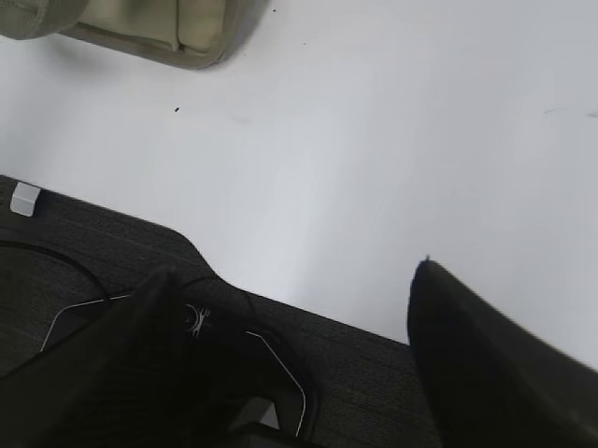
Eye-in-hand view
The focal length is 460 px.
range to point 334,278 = 28.6 centimetres
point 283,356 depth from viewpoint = 105.3 centimetres
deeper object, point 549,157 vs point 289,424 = point 289,424
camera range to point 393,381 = 103.2 centimetres
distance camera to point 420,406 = 102.0 centimetres
